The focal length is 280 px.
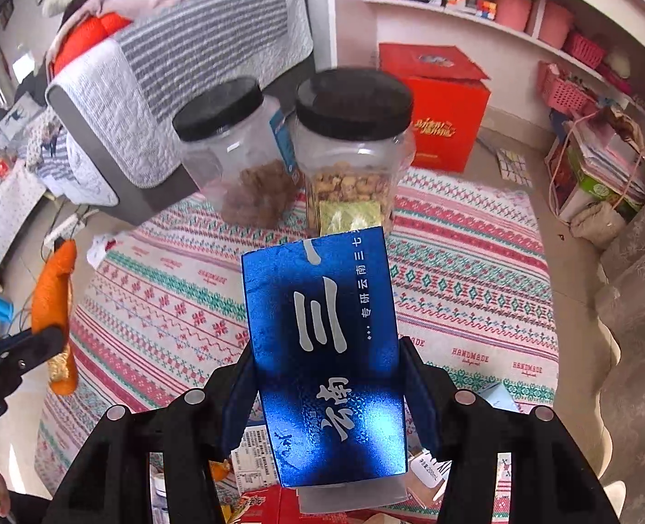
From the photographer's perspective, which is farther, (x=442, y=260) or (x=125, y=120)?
(x=125, y=120)

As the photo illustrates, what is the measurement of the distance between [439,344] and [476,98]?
1.953 ft

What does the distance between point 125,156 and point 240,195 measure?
301 mm

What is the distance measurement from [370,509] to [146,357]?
27.7 centimetres

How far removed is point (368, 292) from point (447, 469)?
0.191 metres

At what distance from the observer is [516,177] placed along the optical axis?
71.9cm

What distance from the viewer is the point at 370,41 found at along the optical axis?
67.8 centimetres

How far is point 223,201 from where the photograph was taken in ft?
0.986

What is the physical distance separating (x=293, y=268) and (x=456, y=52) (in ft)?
2.884

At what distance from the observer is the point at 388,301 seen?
3.92 inches

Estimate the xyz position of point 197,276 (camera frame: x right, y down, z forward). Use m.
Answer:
(-0.143, 0.016, 0.302)

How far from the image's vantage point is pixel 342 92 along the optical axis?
18.4cm

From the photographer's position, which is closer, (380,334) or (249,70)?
(380,334)

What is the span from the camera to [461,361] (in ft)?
0.775

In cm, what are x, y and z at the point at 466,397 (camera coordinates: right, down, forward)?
(4.2, 4.0, 6.9)

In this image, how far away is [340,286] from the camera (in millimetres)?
101

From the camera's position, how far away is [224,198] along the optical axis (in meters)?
0.294

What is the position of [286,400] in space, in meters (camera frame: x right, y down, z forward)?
(-0.014, 0.050, 0.094)

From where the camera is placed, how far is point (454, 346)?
24.3cm

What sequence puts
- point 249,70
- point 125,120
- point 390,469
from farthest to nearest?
point 249,70 → point 125,120 → point 390,469

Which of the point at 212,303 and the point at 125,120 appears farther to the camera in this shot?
the point at 125,120

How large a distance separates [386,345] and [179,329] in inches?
10.01

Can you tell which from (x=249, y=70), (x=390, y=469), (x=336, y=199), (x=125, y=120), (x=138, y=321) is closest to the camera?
(x=390, y=469)
